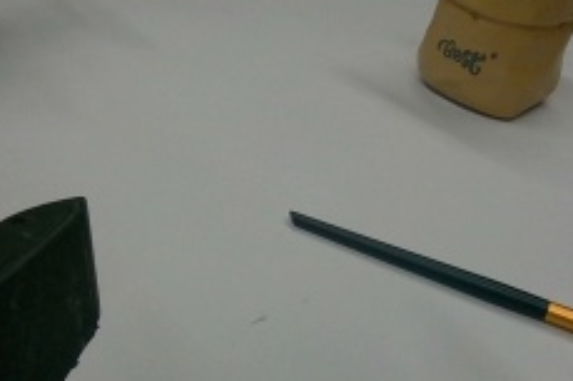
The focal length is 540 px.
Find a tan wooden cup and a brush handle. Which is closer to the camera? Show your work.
Tan wooden cup: pixel (499, 28), depth ≈ 28.8 cm
Brush handle: pixel (484, 290), depth ≈ 20.6 cm
Compare the depths: 20.6 < 28.8
Closer to the camera: brush handle
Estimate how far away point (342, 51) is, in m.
0.385
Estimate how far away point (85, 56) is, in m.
0.359
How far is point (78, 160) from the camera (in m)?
0.265
